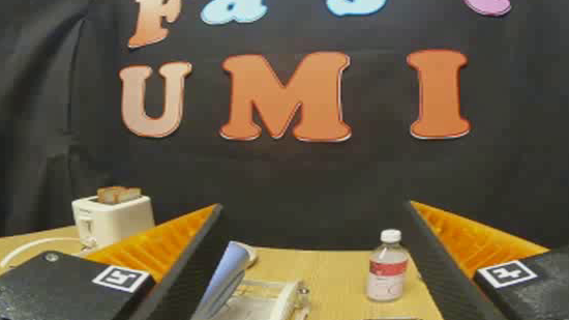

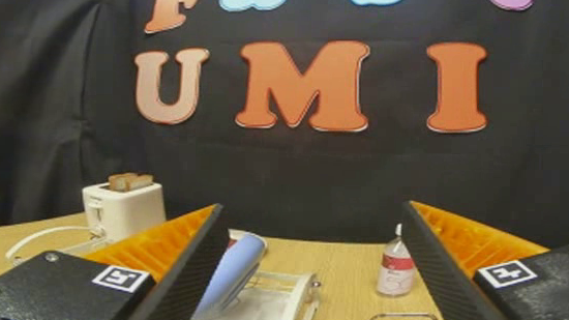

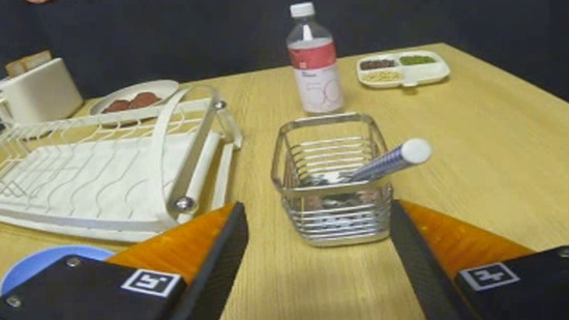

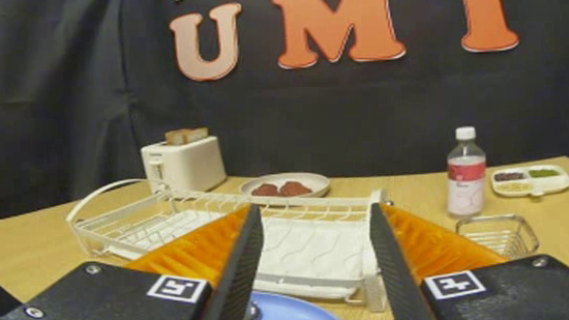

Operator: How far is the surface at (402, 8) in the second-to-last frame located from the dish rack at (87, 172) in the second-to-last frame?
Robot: around 70.5 cm
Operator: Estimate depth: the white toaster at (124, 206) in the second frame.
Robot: around 66.4 cm
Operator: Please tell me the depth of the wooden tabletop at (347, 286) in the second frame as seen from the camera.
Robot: around 60.4 cm
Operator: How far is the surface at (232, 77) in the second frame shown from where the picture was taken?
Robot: around 85.1 cm
